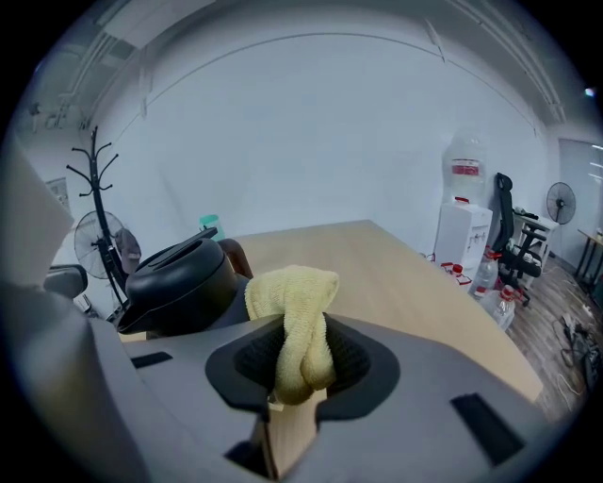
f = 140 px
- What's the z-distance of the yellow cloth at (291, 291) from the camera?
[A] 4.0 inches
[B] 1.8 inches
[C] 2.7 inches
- [A]
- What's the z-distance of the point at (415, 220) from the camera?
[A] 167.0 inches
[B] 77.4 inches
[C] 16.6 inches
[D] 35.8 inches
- [D]
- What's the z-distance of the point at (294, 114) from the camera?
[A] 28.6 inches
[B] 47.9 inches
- [A]
